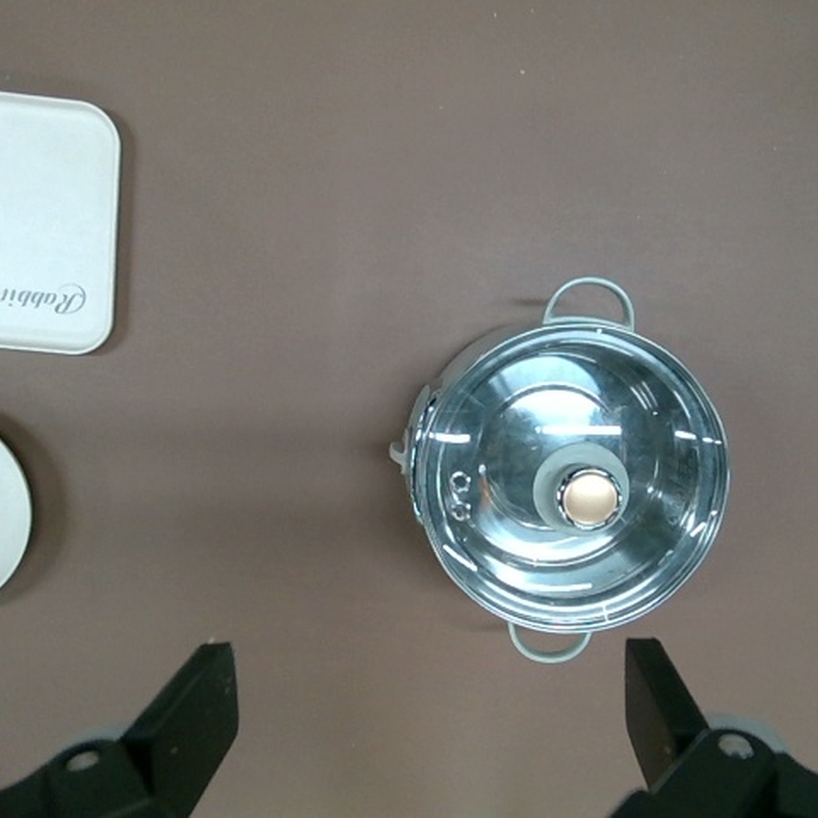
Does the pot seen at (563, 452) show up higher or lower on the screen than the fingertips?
higher
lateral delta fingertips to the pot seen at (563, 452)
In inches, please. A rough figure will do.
right by 3 inches
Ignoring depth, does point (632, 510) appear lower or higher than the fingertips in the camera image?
higher
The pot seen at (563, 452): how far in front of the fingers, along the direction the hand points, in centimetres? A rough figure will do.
~31 centimetres
